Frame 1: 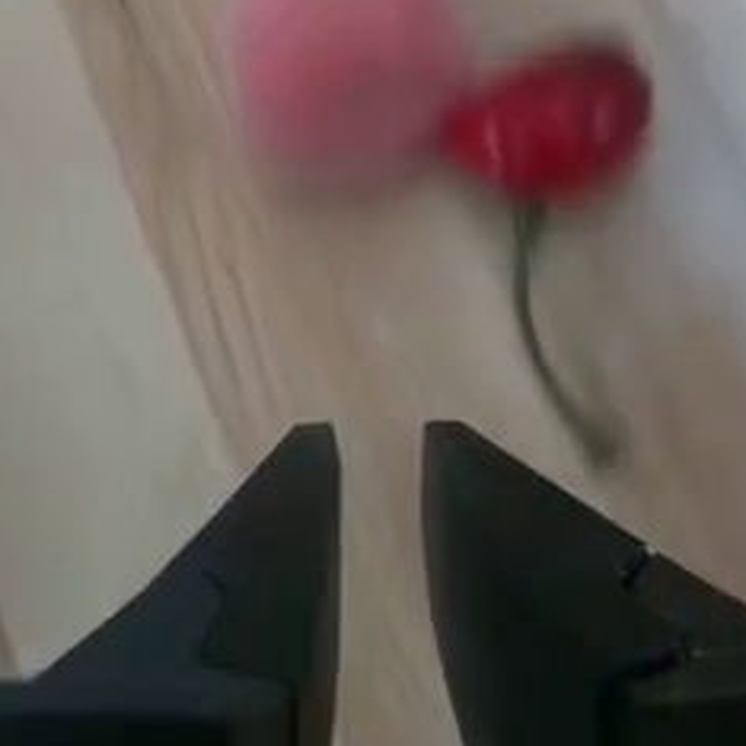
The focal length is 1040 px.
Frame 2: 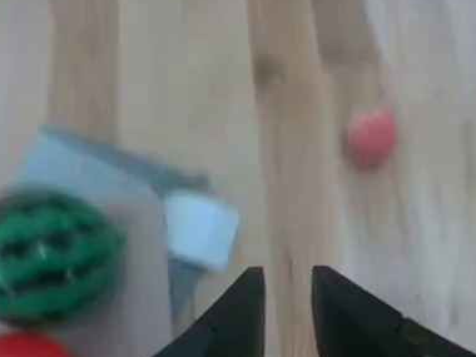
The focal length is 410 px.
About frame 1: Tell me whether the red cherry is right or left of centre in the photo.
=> right
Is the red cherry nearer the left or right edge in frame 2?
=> left
